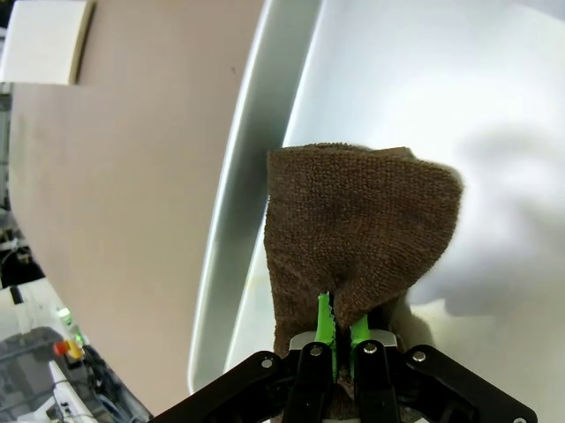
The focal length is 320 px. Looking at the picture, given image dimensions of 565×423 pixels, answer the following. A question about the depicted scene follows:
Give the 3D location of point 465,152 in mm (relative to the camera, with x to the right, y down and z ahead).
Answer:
(78, -29, 117)

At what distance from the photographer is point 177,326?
244 mm

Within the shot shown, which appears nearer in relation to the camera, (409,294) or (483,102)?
(483,102)

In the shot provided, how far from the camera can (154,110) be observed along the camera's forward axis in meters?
0.220

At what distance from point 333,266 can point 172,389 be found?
241 millimetres

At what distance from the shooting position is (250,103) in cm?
14.6

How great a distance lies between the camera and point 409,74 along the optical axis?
124mm

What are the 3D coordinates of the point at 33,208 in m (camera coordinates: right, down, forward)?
(-0.434, -0.023, 0.459)

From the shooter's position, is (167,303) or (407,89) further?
(167,303)

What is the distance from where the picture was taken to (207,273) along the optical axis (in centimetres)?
17.6

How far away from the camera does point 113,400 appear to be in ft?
2.399

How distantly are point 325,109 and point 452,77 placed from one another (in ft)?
0.205

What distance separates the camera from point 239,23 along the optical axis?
16.8cm

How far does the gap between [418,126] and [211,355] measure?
187 mm

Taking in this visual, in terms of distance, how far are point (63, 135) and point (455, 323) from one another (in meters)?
0.437

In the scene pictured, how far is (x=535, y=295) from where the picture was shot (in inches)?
4.16

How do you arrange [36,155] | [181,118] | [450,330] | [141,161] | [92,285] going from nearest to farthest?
1. [450,330]
2. [181,118]
3. [141,161]
4. [92,285]
5. [36,155]

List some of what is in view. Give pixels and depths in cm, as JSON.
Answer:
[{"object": "cloth", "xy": [354, 219], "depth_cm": 12.4}]
